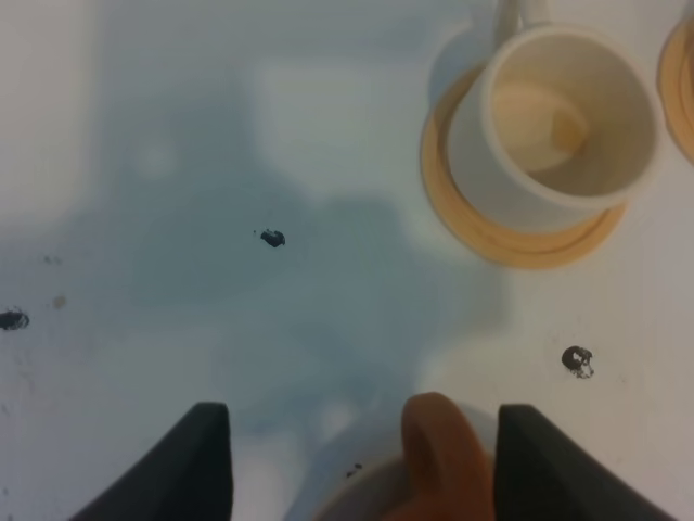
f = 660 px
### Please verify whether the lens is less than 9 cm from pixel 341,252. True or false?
False

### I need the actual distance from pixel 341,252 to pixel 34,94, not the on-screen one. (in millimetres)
approx 109 mm

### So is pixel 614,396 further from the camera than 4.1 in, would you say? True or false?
True

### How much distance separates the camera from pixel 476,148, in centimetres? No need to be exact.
Roughly 20 cm from the viewpoint.

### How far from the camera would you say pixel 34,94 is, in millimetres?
210 mm from the camera.

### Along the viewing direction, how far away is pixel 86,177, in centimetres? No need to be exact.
Roughly 21 cm from the viewpoint.

